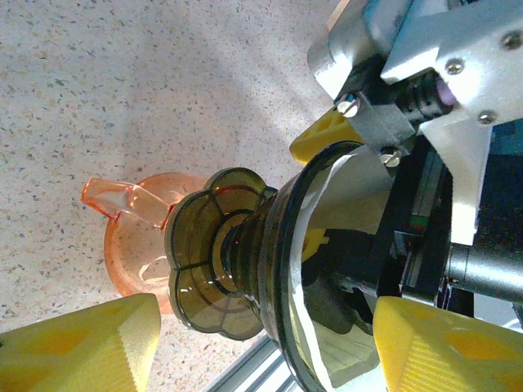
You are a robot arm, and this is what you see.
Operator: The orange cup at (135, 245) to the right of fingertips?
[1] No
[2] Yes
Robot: 1
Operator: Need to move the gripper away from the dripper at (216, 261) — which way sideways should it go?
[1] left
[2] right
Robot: 2
